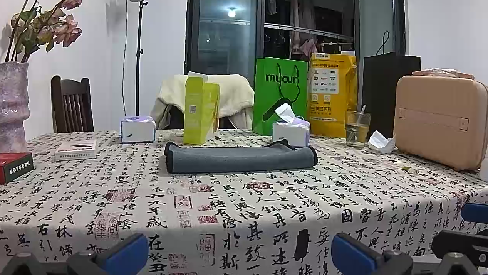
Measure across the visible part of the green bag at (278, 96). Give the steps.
Physical size ~ 18.7 cm
Endpoints: (254, 96), (306, 98)
Size in pixels = sqrt((306 - 254)**2 + (98 - 96)**2) = 52 px
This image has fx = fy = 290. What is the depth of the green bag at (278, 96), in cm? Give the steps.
Distance = focal length * physical size / size in pixels = 290 * 18.7 / 52 = 104.3 cm
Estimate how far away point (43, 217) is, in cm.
29.7
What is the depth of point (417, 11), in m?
2.54
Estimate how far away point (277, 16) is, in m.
3.13
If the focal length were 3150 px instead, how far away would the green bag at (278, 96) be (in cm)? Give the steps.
Distance = focal length * physical size / size in pixels = 3150 * 18.7 / 52 = 1132.8 cm
